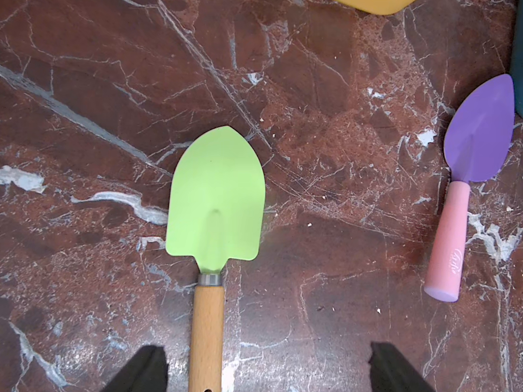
From the viewpoint of someone facing the lens, which side is the loose purple shovel located at column 479, row 135 on when compared to the green shovel located at column 215, row 203, right or left?
A) right
B) left
Answer: B) left
If the green shovel located at column 215, row 203 and the loose purple shovel located at column 479, row 135 were packed in a box in reverse order from how the photo shows them, which side would the green shovel located at column 215, row 203 be on, right or left?
A) left
B) right
Answer: B) right
